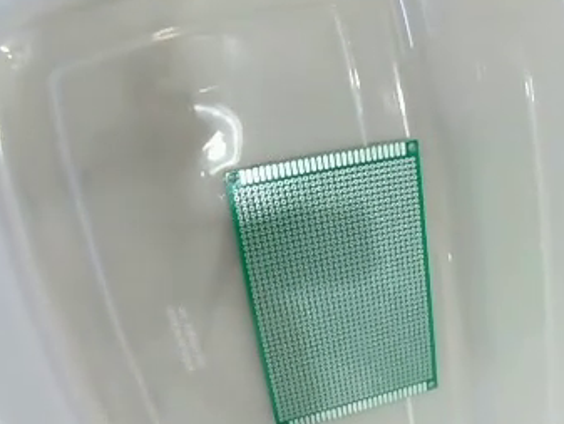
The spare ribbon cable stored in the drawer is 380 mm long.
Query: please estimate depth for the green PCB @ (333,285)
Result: It's roughly 10.1 inches from the lens.
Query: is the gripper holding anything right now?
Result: No gripper visible in view
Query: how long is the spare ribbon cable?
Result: The spare ribbon cable is 380 mm long.
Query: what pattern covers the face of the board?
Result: Dense grid of small holes
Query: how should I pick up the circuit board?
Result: Grip it gently by its edges and avoid bending it or touching the metal pads.
